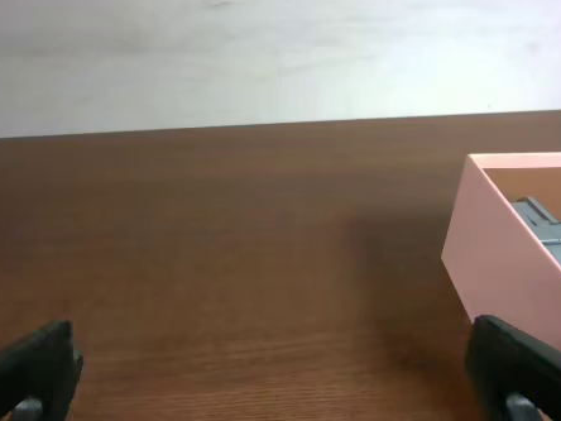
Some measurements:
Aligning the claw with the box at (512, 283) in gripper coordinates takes 6 inches right and 3 inches down.
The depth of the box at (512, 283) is 10 inches.
